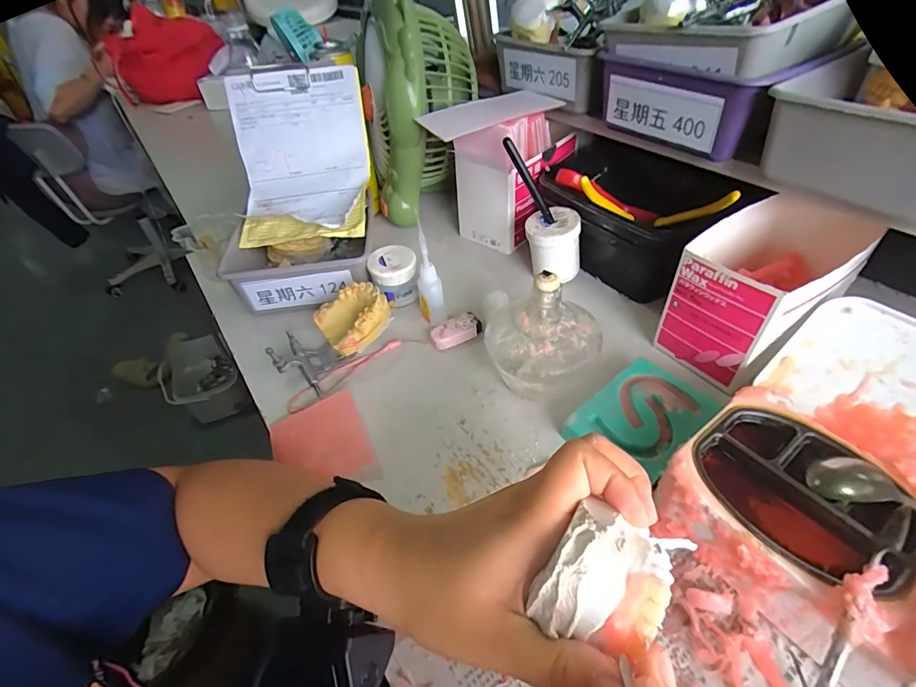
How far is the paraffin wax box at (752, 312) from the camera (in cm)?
38.9
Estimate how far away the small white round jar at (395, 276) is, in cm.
45.8
